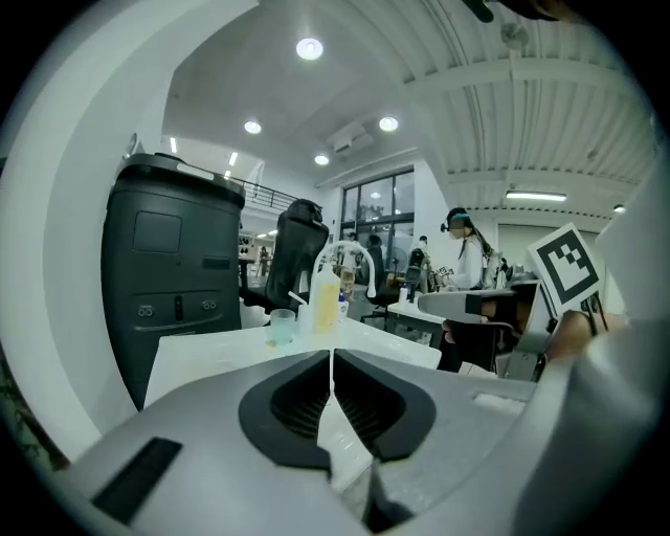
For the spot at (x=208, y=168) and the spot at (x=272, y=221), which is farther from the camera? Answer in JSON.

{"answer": "spot at (x=272, y=221)"}

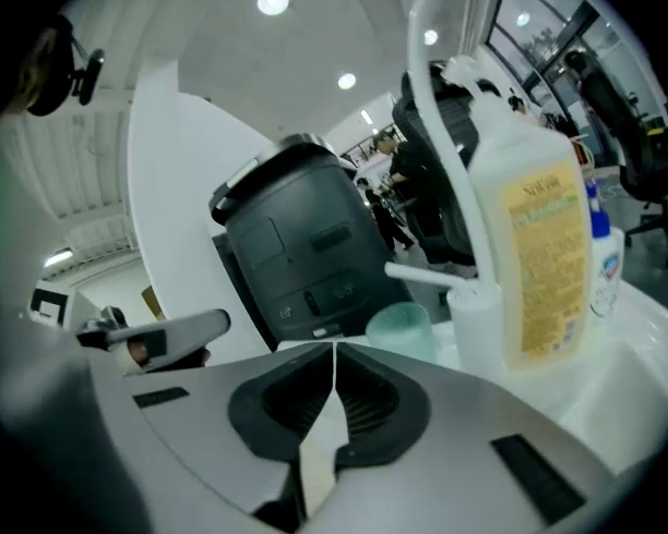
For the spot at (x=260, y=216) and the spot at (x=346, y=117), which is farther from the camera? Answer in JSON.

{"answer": "spot at (x=346, y=117)"}

